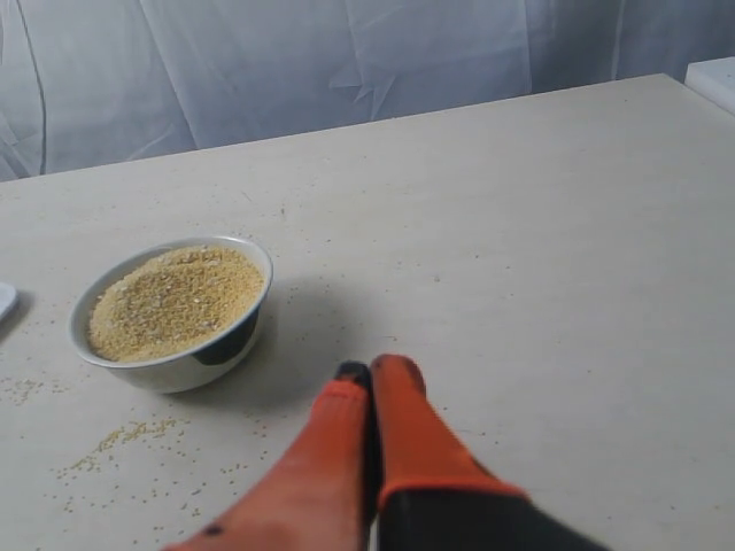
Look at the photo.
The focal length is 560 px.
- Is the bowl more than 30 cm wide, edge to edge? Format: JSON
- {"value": false}
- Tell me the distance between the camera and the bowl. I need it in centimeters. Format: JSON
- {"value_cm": 31.8}
